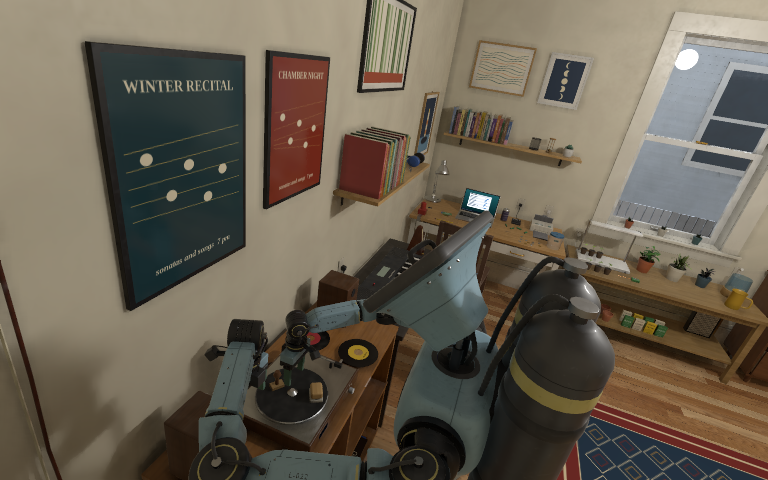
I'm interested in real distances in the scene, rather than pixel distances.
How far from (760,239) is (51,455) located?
4.51m

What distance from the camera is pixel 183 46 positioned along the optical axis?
2.973ft

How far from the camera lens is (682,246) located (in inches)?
134.84

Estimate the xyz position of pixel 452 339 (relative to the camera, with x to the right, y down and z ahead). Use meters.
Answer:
(0.129, 0.187, 0.740)

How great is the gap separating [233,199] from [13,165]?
22.07 inches

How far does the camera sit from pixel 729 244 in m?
3.30

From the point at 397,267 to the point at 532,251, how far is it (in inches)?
59.20

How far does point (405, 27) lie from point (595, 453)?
2.74 metres

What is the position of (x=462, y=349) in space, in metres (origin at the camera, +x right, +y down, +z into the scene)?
(0.154, 0.215, 0.771)

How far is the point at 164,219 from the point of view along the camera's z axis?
0.97 metres

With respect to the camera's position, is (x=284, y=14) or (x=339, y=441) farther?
(x=339, y=441)

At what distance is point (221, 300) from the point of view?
4.291ft

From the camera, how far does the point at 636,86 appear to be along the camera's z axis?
10.343 ft

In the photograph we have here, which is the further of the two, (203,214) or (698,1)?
(698,1)

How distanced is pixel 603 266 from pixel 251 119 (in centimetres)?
319.6

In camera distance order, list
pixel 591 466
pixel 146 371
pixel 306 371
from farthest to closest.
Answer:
1. pixel 591 466
2. pixel 306 371
3. pixel 146 371

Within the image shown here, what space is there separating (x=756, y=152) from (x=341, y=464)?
4103 mm

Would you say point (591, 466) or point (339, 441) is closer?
point (339, 441)

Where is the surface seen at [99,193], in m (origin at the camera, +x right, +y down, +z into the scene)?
(-0.589, -0.096, 0.815)

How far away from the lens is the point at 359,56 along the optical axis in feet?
5.82

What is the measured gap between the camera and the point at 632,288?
123.65 inches

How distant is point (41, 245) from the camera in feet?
2.42

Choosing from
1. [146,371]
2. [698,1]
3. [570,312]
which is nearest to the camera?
[570,312]
